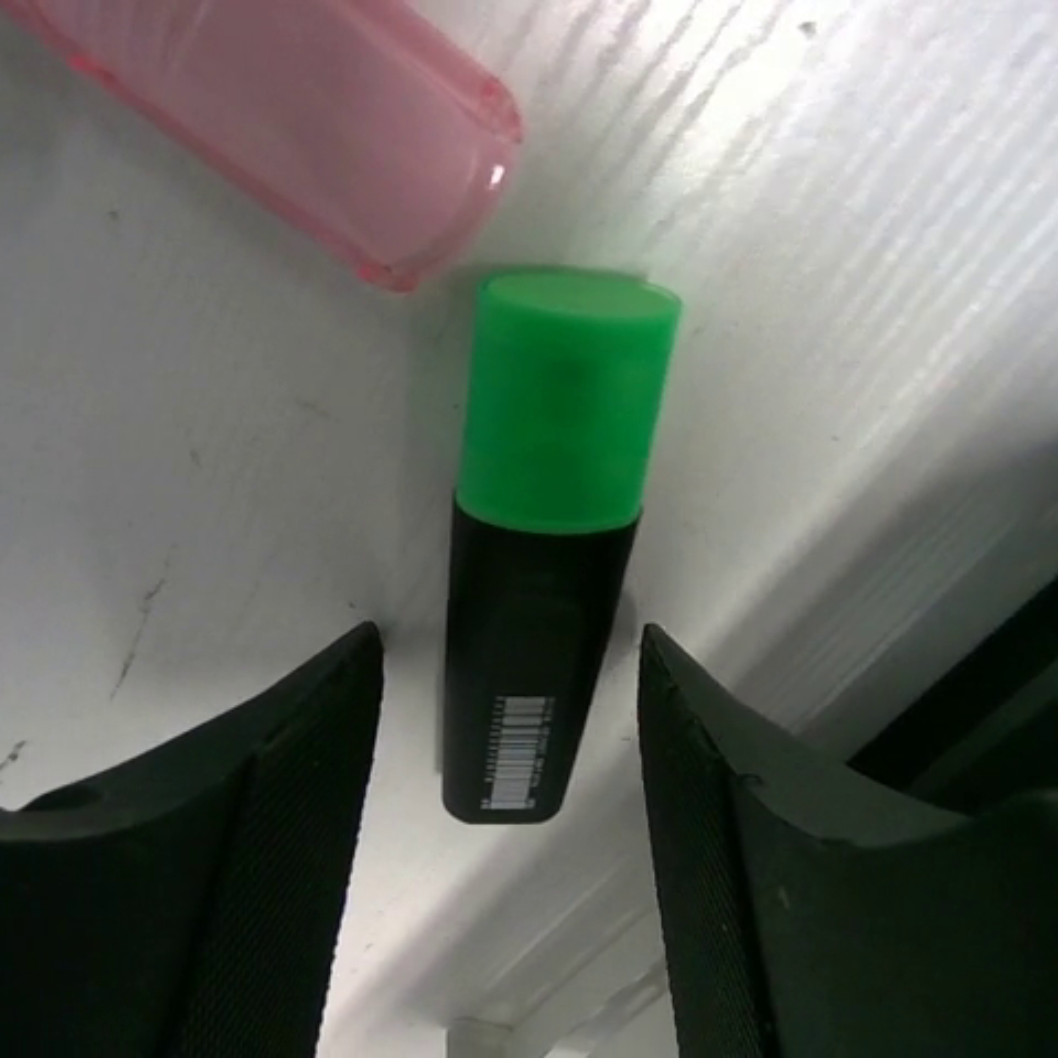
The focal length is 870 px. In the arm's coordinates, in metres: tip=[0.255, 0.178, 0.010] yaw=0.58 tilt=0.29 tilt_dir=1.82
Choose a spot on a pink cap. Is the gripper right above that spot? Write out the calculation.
Pink cap: at (344, 111)
Spot straight below the gripper: (506, 638)
Offset right in the picture: about -0.017 m
Offset up in the picture: about 0.084 m
Picture right, in the arm's axes = (cos(yaw), sin(yaw)) = (cos(0.58), sin(0.58)) = (0.836, 0.548)
Picture up, in the arm's axes = (-sin(yaw), cos(yaw)) = (-0.548, 0.836)
Move = offset right * picture right + offset up * picture up = -0.017 * (0.836, 0.548) + 0.084 * (-0.548, 0.836) = (-0.060, 0.061) m
Target = tip + move = (0.255, 0.178) + (-0.060, 0.061) = (0.195, 0.239) m
Length of the move = sqrt((-0.060)^2 + 0.061^2) = 0.086 m
Lined up (within 0.02 m)? 0.086 >= 0.02, so no
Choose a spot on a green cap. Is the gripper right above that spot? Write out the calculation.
Green cap: at (574, 347)
Spot straight below the gripper: (506, 638)
Offset right in the picture: about 0.008 m
Offset up in the picture: about 0.058 m
Picture right, in the arm's axes = (cos(yaw), sin(yaw)) = (cos(0.58), sin(0.58)) = (0.836, 0.548)
Picture up, in the arm's axes = (-sin(yaw), cos(yaw)) = (-0.548, 0.836)
Move = offset right * picture right + offset up * picture up = 0.008 * (0.836, 0.548) + 0.058 * (-0.548, 0.836) = (-0.025, 0.053) m
Target = tip + move = (0.255, 0.178) + (-0.025, 0.053) = (0.230, 0.231) m
Length of the move = sqrt((-0.025)^2 + 0.053^2) = 0.059 m
Lined up (within 0.02 m)? 0.059 >= 0.02, so no
